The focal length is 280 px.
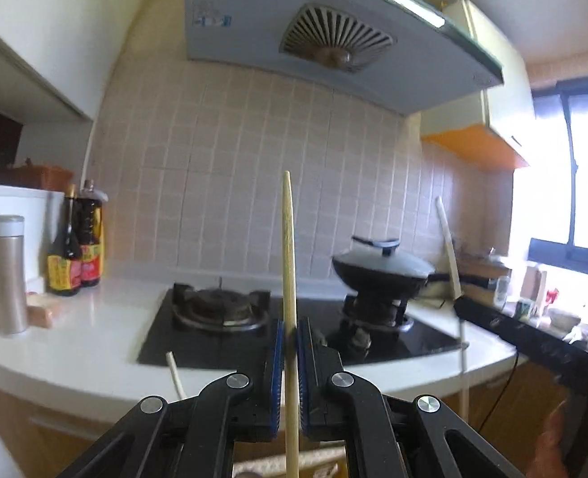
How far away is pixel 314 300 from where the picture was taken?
83.4cm

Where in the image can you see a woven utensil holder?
(319,469)

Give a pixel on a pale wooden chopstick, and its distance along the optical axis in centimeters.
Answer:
[290, 276], 14.7 centimeters

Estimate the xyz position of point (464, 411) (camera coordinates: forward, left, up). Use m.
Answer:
(0.477, -0.421, -0.408)

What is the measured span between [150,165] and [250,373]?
0.860 metres

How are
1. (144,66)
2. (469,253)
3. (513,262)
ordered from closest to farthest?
(144,66)
(513,262)
(469,253)

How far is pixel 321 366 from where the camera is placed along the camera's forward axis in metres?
0.086

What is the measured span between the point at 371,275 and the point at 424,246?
2.046ft

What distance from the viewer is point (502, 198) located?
1128 millimetres

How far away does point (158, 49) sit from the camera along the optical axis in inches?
28.27

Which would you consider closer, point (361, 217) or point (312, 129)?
point (312, 129)

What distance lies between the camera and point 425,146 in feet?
3.525

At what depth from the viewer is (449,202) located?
3.750 ft

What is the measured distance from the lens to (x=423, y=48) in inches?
22.98

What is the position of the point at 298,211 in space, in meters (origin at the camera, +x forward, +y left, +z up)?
(0.929, -0.015, 0.092)

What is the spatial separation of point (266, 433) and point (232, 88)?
964mm

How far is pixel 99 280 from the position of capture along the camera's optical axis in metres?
0.652

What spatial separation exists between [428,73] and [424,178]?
49.4 centimetres
